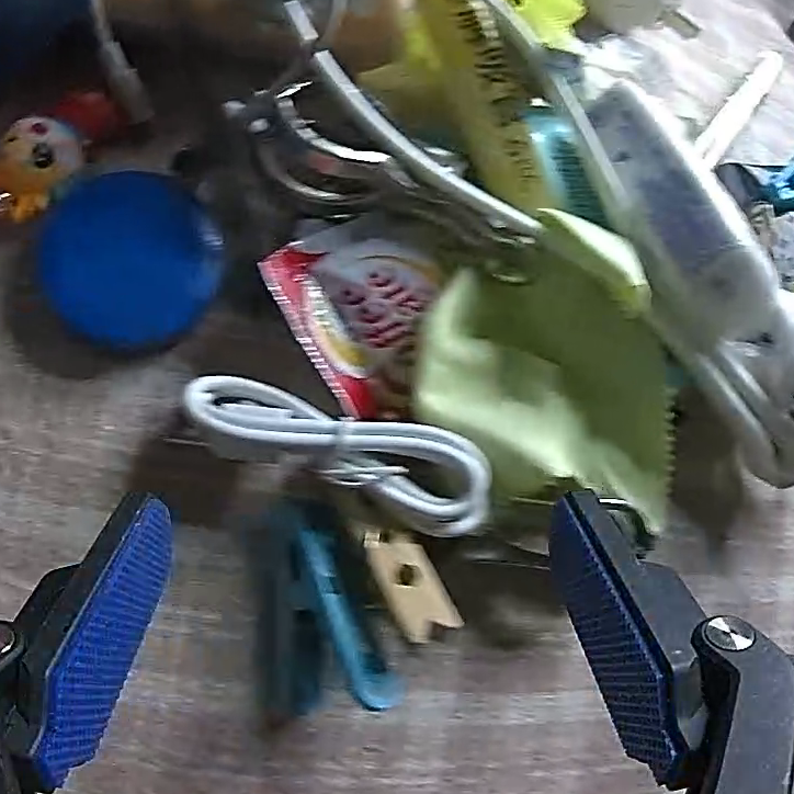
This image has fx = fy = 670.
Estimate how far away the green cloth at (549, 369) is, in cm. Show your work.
Real size ≈ 8.2 cm
Opposite edges: (533, 499), (569, 214)
Size in pixels = √((569 - 533)² + (499 - 214)²) = 287 px
Distance from the camera = focal length · real size / size in pixels = 670 · 8.2 / 287 = 19.1 cm
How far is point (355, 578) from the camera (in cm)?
17.2
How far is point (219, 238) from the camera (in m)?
0.199
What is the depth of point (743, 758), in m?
0.051
